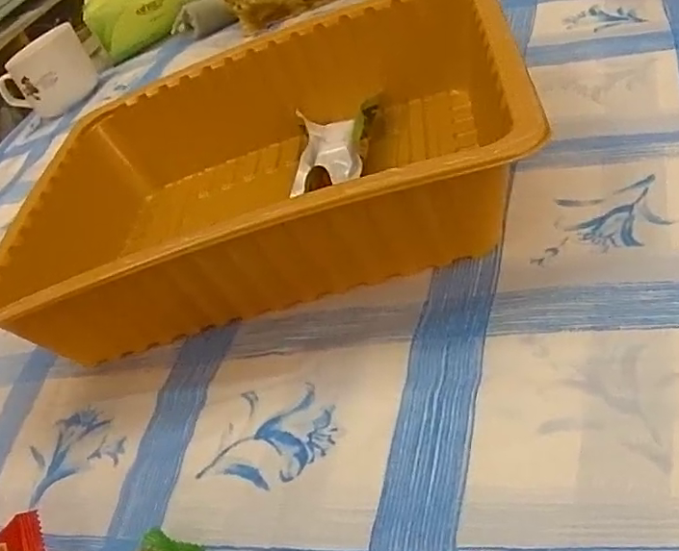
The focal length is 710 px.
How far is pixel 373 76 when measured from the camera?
1.392ft

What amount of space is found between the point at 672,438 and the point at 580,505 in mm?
38

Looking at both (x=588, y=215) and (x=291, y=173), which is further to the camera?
(x=291, y=173)

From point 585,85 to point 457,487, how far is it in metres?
0.26

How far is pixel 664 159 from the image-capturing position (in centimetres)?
31.1

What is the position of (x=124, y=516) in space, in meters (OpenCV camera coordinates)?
(-0.089, 0.093, 0.271)

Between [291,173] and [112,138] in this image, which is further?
[112,138]

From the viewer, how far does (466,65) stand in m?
0.41

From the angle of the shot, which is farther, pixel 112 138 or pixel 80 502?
pixel 112 138

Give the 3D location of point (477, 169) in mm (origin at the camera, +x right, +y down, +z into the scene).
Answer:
(45, -37, 242)

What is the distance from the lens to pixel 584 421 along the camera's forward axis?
8.75 inches

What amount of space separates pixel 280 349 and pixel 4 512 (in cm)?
15.6

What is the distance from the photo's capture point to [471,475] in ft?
0.74

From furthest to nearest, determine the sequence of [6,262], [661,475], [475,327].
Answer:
[6,262]
[475,327]
[661,475]

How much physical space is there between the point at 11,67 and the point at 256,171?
1.481 ft

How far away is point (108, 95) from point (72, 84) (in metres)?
0.05

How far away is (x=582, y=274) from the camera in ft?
0.89

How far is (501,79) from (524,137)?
0.05m

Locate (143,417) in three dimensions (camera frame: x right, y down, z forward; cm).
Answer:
(-8.8, 6.0, 30.9)

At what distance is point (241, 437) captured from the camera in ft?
0.91

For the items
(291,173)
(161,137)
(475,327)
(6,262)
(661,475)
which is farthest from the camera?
(161,137)

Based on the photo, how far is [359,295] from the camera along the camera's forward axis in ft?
1.02

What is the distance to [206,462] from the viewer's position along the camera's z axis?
275mm
